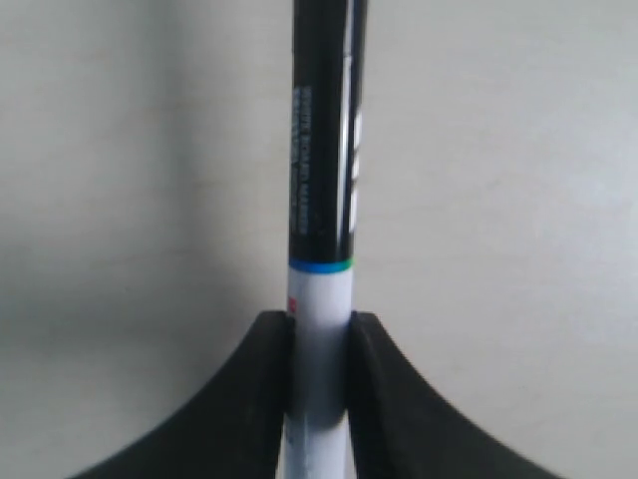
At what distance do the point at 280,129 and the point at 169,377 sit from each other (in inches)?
3.03

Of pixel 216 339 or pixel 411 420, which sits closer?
pixel 411 420

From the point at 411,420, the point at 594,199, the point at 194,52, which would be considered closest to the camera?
the point at 411,420

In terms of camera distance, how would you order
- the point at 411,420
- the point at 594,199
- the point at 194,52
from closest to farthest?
1. the point at 411,420
2. the point at 194,52
3. the point at 594,199

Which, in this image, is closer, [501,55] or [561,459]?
[501,55]

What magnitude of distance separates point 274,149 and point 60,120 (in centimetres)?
5.3

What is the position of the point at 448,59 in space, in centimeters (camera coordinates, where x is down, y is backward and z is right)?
(-4.2, -13.2, 3.5)

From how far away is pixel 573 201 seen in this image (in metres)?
0.145

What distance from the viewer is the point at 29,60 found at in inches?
4.69

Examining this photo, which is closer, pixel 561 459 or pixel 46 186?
pixel 46 186

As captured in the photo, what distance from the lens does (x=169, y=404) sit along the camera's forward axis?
0.142 metres

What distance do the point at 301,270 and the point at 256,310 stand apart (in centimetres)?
4.3

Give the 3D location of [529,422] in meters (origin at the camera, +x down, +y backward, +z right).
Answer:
(0.066, -0.160, 0.069)

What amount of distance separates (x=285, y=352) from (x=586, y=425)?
0.121 metres

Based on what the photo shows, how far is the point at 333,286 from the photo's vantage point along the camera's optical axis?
10.2 centimetres

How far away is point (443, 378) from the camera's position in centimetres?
15.2

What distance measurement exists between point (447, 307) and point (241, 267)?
6.2 cm

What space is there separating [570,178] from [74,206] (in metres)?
0.137

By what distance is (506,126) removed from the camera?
5.43 inches

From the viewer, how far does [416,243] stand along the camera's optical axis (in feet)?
0.464

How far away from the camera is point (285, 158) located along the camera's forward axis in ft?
0.432

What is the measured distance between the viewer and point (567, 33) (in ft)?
0.443

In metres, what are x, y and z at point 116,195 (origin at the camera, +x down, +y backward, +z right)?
(-0.006, -0.128, -0.052)
